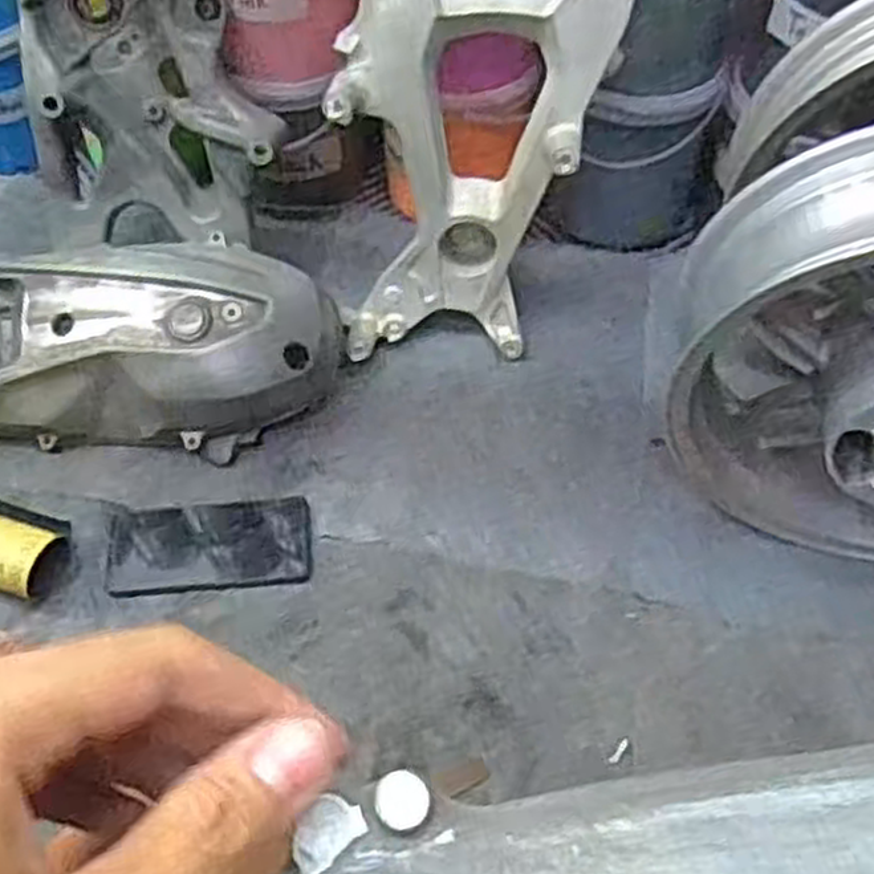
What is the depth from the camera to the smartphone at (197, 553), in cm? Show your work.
Opposite edges: (106, 555), (312, 539)
Physical size across the view ≈ 17.3 cm
Size in the image = √((312 − 106)² + (555 − 539)²) = 207 px
Focal length ≈ 1010 px
Distance = focal length × physical size ÷ size in the image = 1010 × 17.3 ÷ 207 = 84.4 cm
